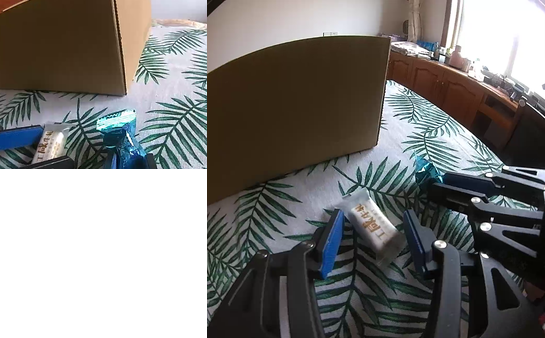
[INFO] the surface at (159, 92)/the shiny teal snack packet at (124, 148) closer to camera: shiny teal snack packet at (124, 148)
[INFO] camera range to the leaf-print cloth at (203, 109) (meters): 0.150
[INFO] depth of the surface at (80, 87) (meters): 0.200
[INFO] farthest of the surface at (127, 148) and the surface at (194, 72): surface at (194, 72)
[INFO] the surface at (39, 152) distance from lens (meters): 0.132
